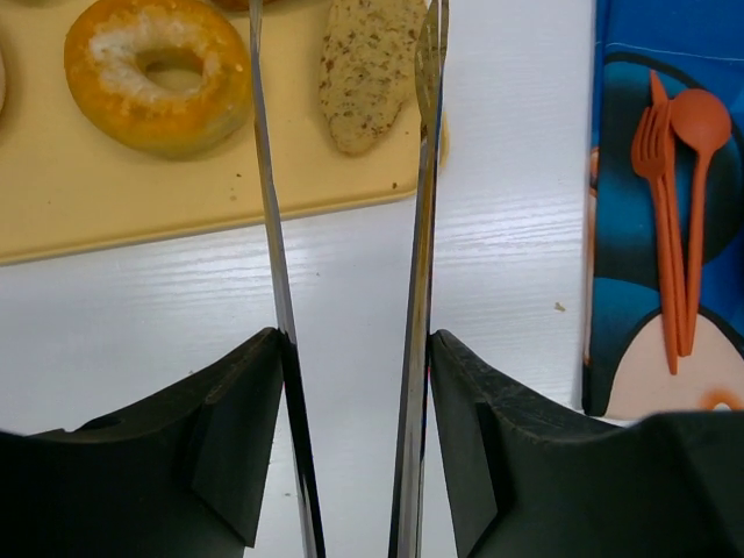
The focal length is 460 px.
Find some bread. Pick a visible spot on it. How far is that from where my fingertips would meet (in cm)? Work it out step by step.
Where the fingertips would meet: pixel (357, 335), depth ≈ 14.9 cm
Bread: pixel (370, 37), depth ≈ 25.3 cm
Ahead = object depth - fingertip depth = 25.3 - 14.9 = 10.4 cm
Right of the fingertips ≈ 0.3 cm
Down from the fingertips ≈ -15.5 cm
Straight-line distance = √(ahead² + right² + down²) = √(10.4² + 0.3² + (-15.5)²) = 18.7 cm
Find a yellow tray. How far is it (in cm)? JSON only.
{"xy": [78, 191], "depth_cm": 26.4}
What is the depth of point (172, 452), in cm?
6.9
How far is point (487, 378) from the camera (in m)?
0.098
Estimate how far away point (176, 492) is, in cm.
7.0
